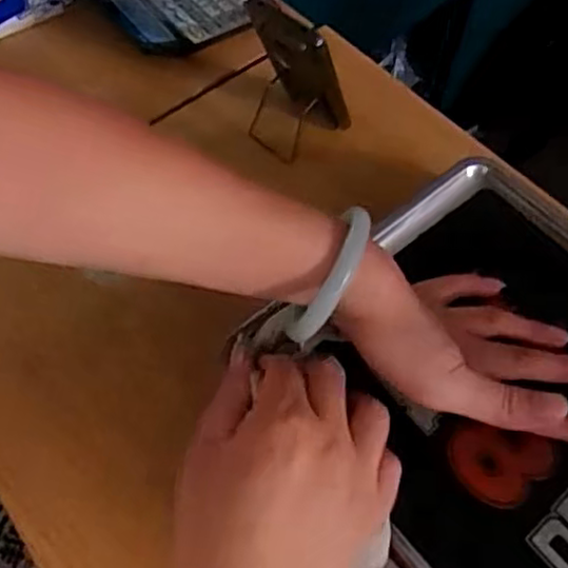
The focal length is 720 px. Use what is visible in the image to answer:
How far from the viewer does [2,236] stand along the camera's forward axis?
0.325 meters

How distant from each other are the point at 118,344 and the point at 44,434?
0.263 ft

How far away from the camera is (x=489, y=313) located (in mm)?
439

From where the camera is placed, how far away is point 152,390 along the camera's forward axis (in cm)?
55.3

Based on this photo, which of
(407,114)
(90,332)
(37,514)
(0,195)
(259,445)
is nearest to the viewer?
(0,195)

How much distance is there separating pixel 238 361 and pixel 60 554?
8.11 inches

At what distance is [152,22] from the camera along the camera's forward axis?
2.355 feet

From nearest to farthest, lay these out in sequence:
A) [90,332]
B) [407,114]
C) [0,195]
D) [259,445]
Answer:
[0,195] → [259,445] → [90,332] → [407,114]

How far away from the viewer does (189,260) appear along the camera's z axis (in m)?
0.347

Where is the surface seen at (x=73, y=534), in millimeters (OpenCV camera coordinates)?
(-138, 159, 505)

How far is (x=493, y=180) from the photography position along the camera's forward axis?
1.642 feet

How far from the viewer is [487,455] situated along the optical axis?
42.0 centimetres

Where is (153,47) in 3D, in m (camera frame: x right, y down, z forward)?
(-0.138, -0.248, 0.724)

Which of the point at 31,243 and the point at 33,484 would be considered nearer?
the point at 31,243

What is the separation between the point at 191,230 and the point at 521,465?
0.225 meters

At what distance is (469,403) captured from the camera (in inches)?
14.49

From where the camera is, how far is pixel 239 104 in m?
0.715

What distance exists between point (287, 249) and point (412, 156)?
37.2 cm

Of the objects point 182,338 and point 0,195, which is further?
point 182,338

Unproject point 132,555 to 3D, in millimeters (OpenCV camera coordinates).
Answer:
(-97, 168, 496)

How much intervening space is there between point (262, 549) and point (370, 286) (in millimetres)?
128

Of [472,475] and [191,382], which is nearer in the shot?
[472,475]

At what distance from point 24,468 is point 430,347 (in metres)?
0.309
